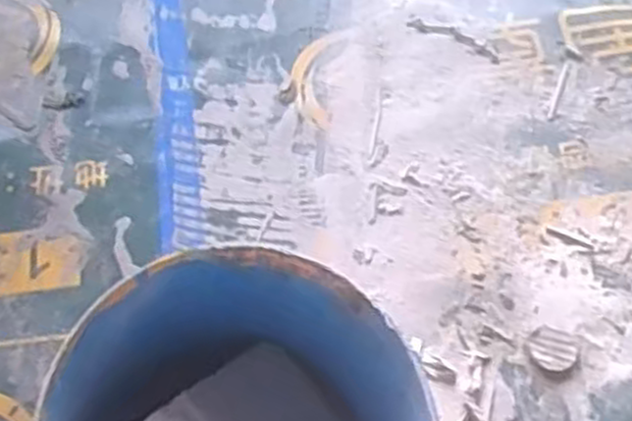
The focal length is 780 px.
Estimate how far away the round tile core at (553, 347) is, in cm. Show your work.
Endpoints: (527, 350), (580, 350)
Actual size: about 4.9 cm
Size in pixels = 580 - 527 = 53 px
Depth = focal length * actual size / size in pixels = 780 * 4.9 / 53 = 72.1 cm
